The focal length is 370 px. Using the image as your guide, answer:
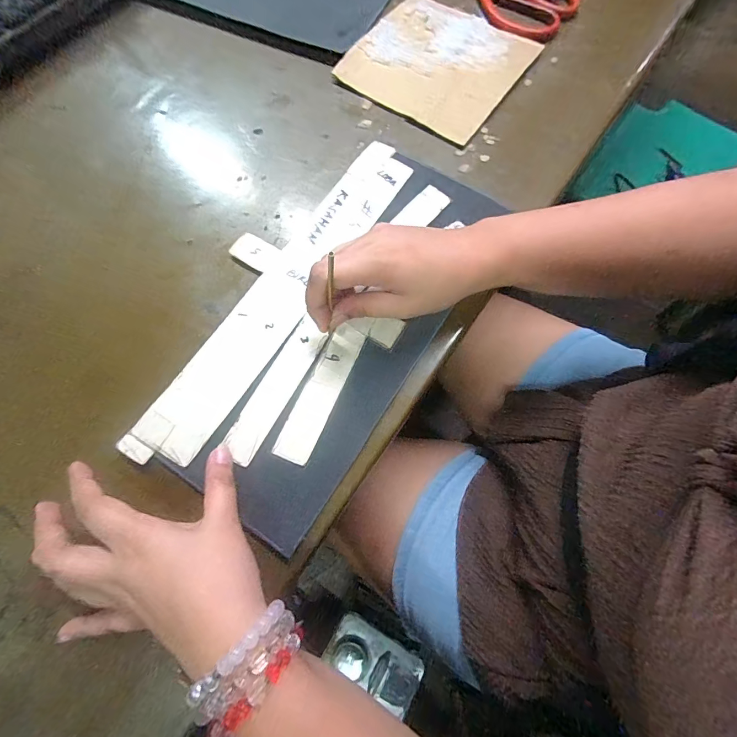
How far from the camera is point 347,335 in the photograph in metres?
0.289

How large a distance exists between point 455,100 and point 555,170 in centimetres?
11.9

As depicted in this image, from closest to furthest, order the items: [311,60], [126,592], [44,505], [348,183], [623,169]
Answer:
1. [126,592]
2. [44,505]
3. [348,183]
4. [311,60]
5. [623,169]

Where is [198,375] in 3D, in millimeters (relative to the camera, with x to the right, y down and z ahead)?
(-129, 5, 283)

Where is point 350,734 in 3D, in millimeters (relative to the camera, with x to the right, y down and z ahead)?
(-9, 183, 186)

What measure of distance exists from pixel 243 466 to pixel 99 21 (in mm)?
505

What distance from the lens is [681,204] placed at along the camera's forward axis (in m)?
0.238

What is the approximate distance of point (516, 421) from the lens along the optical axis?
14.78 inches

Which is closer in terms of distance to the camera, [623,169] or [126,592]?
[126,592]

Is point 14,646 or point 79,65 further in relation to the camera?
point 79,65

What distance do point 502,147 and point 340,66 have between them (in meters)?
0.184

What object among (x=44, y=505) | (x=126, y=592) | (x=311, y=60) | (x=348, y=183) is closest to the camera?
(x=126, y=592)

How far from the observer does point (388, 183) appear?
0.332m

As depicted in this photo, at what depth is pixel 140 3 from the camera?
1.355 ft

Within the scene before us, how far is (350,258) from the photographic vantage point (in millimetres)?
220

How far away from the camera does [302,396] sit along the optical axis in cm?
27.6

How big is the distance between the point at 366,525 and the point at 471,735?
463 millimetres

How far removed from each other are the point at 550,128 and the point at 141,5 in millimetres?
465

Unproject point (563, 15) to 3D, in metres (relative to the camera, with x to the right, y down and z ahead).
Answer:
(0.210, -0.379, 0.399)

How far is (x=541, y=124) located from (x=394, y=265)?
0.274 meters

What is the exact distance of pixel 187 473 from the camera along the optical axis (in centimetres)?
26.1

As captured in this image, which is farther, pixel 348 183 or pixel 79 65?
pixel 79 65

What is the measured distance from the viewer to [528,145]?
35.4cm
